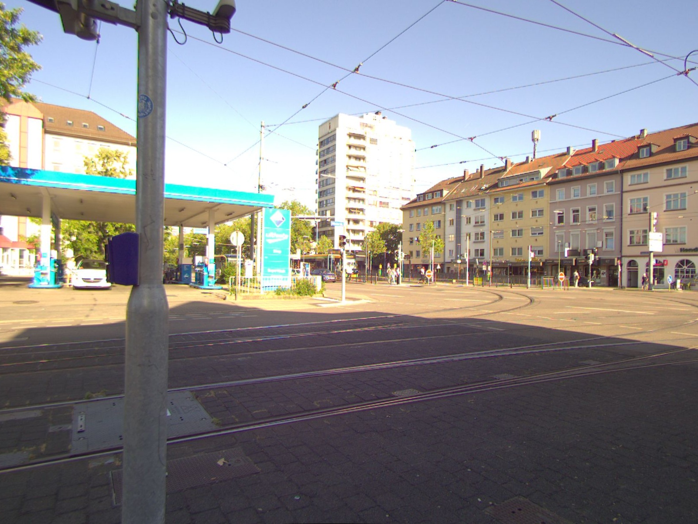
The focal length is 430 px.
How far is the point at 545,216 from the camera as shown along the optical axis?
2550 inches

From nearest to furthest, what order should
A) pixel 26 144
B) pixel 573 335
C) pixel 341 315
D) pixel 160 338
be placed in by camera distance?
pixel 160 338 < pixel 573 335 < pixel 341 315 < pixel 26 144

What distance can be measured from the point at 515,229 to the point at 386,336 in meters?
69.8

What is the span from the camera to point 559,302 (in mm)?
17693

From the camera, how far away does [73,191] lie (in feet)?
69.4

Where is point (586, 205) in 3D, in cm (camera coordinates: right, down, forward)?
(3242, -746, 6001)

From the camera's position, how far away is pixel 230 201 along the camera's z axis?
24.1 metres

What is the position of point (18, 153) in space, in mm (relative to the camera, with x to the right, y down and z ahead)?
(-36946, -11664, 46909)

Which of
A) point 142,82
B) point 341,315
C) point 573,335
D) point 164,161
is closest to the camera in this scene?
point 142,82

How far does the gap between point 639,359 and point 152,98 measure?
7.55m

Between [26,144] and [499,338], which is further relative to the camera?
[26,144]

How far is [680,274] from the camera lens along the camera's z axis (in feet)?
166

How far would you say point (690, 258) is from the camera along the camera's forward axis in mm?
49669

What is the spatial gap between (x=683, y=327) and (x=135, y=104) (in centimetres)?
1288

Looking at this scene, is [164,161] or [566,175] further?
[566,175]

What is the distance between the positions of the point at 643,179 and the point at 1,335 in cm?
6355

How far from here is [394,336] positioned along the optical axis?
27.4 feet

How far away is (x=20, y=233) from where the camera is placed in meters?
40.4

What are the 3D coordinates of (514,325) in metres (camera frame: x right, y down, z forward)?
(3.97, 1.46, 10.51)

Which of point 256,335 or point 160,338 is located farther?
point 256,335

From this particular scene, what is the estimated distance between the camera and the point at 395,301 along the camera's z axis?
1797 cm

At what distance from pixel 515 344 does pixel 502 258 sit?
215ft

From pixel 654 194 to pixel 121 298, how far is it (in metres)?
59.0
